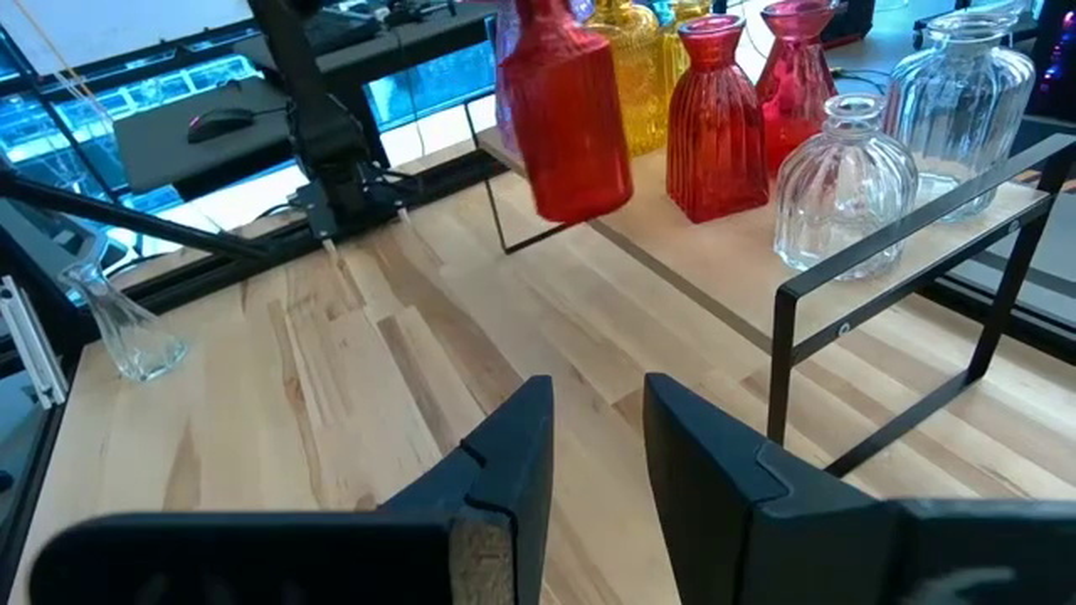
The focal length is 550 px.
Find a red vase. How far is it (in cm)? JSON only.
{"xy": [715, 178], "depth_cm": 33.6}
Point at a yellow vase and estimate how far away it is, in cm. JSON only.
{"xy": [636, 24], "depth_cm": 39.7}
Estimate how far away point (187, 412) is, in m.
0.528
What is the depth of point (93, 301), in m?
0.555
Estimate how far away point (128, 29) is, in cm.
271.9
